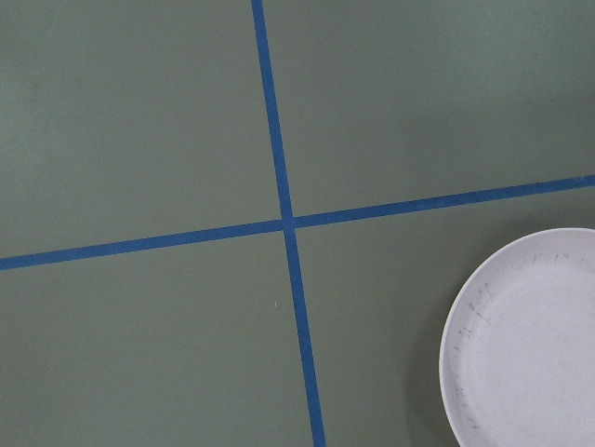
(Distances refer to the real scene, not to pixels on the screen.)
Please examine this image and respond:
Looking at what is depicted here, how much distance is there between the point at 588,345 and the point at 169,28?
46.4 cm

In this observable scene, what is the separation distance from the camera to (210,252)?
374mm

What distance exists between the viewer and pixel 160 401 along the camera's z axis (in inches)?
14.10

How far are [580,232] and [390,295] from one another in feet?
0.529

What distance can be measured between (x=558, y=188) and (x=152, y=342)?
1.247 feet

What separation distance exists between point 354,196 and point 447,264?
10.0 cm

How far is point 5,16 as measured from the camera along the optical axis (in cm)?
40.1

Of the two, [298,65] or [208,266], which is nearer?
[208,266]

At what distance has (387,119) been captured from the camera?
15.46 inches

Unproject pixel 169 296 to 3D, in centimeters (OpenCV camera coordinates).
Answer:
(-10.9, 6.0, 36.9)

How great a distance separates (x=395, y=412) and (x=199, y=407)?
16.3 cm

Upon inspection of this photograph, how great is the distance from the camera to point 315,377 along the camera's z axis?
362 millimetres

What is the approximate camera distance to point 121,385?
0.359m

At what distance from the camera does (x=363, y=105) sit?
1.292 feet

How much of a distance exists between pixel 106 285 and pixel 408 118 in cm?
30.4

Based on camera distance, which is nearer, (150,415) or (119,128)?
(150,415)

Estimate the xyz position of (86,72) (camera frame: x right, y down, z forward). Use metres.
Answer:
(-0.193, -0.140, 0.394)

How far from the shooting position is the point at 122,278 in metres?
0.371

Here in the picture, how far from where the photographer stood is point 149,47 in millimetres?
398

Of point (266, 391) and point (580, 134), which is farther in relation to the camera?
point (580, 134)

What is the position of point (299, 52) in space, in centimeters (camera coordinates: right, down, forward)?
(0.2, -16.0, 40.0)
